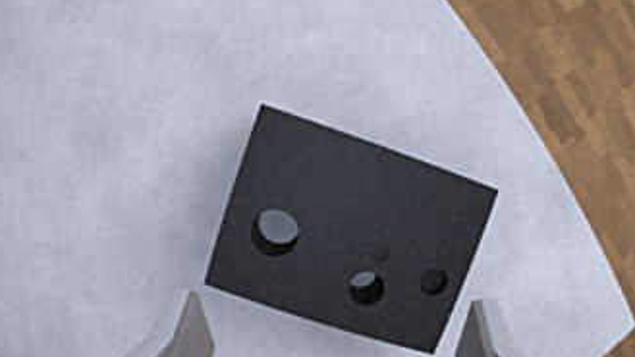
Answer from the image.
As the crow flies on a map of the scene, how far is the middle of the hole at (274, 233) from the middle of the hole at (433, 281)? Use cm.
10.7
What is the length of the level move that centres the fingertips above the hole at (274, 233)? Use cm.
3.1
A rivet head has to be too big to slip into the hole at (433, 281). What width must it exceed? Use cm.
1.9
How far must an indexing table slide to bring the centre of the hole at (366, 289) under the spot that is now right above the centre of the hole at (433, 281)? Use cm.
4.4
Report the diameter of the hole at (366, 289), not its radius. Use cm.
2.3
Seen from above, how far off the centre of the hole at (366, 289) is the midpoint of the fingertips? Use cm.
5.0
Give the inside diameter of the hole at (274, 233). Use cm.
3.0
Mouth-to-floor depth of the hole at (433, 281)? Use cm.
1.2
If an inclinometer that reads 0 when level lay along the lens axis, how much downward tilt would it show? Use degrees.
87
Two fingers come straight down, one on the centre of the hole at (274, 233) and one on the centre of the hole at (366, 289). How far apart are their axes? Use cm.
6.8
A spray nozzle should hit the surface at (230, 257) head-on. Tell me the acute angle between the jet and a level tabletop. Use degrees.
90
